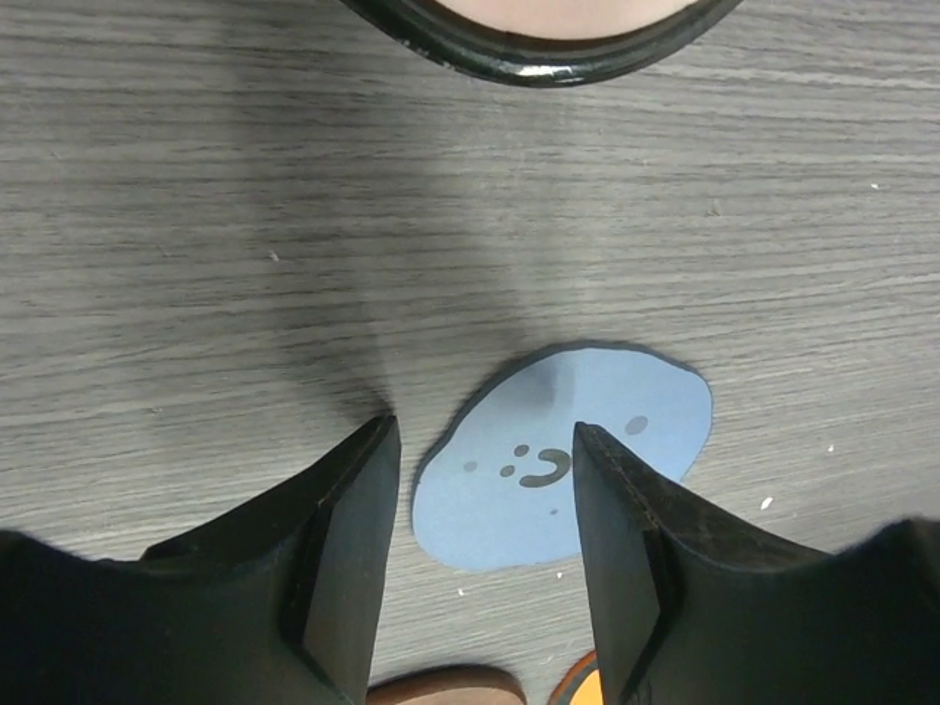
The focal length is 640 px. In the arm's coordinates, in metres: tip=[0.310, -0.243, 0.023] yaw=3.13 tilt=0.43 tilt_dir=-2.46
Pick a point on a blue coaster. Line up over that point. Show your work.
Blue coaster: at (492, 492)
Going straight down, the gripper lands at: (471, 412)
Gap right in the picture ~ 0.005 m
Gap up in the picture ~ -0.030 m
Picture right, in the arm's axes = (cos(yaw), sin(yaw)) = (cos(3.13), sin(3.13)) = (-1.000, 0.012)
Picture up, in the arm's axes = (-sin(yaw), cos(yaw)) = (-0.012, -1.000)
Move = gap right * picture right + gap up * picture up = 0.005 * (-1.000, 0.012) + (-0.030) * (-0.012, -1.000) = (-0.005, 0.030) m
New position = tip + move = (0.310, -0.243) + (-0.005, 0.030) = (0.305, -0.213) m
Distance to move = sqrt((-0.005)**2 + 0.030**2) = 0.030 m
Lined up already (within 0.02 m)? 0.030 >= 0.02, so no
